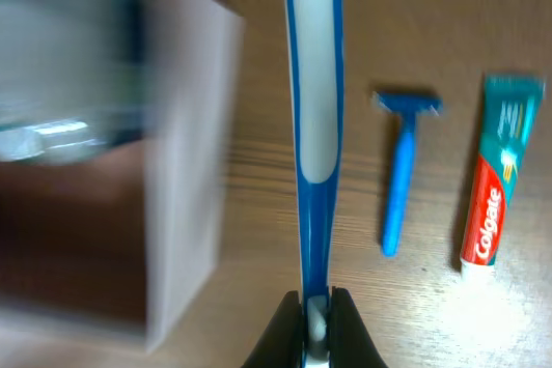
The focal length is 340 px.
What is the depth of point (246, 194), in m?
0.255
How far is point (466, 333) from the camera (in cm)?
26.9
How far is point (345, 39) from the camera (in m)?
0.218
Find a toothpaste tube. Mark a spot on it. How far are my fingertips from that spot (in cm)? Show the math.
Where the fingertips would meet: at (306, 308), depth ≈ 9.5 cm
Toothpaste tube: at (514, 91), depth ≈ 21.0 cm
Ahead = object depth - fingertip depth = 21.0 - 9.5 = 11.5 cm
Right of the fingertips ≈ 13.0 cm
Down from the fingertips ≈ -9.4 cm
Total distance = √(ahead² + right² + down²) = √(11.5² + 13.0² + (-9.4)²) = 19.7 cm
